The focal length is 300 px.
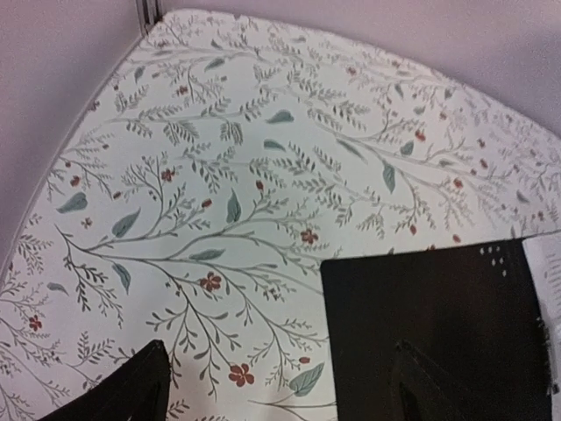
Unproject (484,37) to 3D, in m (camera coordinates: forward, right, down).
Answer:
(0.339, 0.323, -0.265)

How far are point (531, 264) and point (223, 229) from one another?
36.7 centimetres

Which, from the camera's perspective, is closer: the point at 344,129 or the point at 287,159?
the point at 287,159

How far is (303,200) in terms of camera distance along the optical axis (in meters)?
0.270

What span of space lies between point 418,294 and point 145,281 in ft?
0.769

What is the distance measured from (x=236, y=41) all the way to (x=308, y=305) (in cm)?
34.6

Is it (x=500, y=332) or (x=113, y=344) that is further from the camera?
(x=500, y=332)

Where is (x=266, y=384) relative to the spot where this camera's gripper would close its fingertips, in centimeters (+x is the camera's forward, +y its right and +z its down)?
(10.3, -0.9, 8.0)

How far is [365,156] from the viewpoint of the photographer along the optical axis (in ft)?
0.997

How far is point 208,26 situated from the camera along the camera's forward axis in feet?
1.244

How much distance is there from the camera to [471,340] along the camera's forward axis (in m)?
0.226

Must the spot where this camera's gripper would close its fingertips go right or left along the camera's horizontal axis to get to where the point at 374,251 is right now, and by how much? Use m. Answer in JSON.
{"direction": "right", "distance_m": 0.086}

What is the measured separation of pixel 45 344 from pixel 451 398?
27.4 centimetres

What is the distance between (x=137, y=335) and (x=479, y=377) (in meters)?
0.310

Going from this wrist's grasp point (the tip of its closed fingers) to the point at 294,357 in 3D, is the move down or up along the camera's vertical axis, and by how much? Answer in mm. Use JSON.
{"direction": "down", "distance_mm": 62}

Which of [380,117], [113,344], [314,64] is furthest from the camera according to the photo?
[314,64]

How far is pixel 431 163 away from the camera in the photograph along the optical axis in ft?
1.040

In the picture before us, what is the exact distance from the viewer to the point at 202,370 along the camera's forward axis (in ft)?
0.637

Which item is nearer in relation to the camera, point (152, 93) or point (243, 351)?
point (243, 351)

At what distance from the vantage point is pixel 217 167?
0.272 metres

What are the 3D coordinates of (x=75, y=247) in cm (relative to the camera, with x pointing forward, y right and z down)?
(21.8, -17.6, 3.6)

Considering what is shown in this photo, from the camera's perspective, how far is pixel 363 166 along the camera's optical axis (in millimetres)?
298

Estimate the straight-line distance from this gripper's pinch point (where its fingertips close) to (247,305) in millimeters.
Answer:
133

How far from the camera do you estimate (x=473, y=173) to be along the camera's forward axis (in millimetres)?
323

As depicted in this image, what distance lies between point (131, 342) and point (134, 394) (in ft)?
0.512

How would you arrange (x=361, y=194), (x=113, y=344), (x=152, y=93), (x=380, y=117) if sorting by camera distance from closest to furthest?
(x=113, y=344) → (x=361, y=194) → (x=152, y=93) → (x=380, y=117)

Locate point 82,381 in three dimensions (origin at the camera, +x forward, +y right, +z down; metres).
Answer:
(0.172, -0.153, 0.137)
